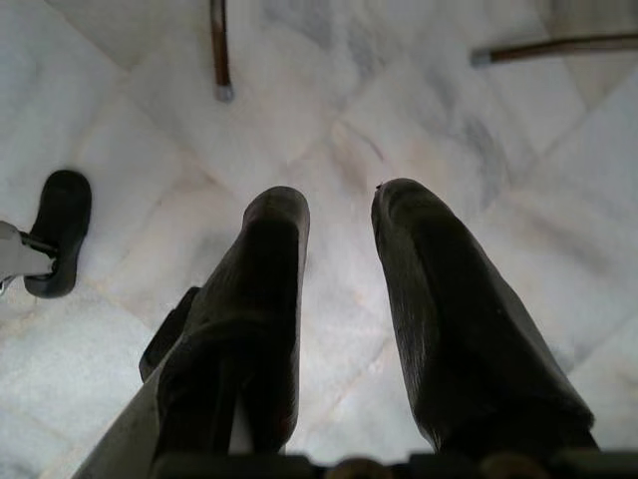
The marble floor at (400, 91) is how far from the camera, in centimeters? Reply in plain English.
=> The marble floor at (400, 91) appears at a camera distance of 65.9 cm.
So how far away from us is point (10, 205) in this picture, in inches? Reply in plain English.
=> Along the camera's viewing axis, point (10, 205) is 23.9 in out.
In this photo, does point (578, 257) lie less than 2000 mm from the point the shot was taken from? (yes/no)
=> Yes.
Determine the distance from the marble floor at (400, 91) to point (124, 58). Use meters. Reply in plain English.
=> Between the marble floor at (400, 91) and point (124, 58), the distance is 0.436 m.
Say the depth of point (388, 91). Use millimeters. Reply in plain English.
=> From the viewpoint of this photo, point (388, 91) is 657 mm away.
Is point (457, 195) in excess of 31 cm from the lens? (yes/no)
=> Yes.
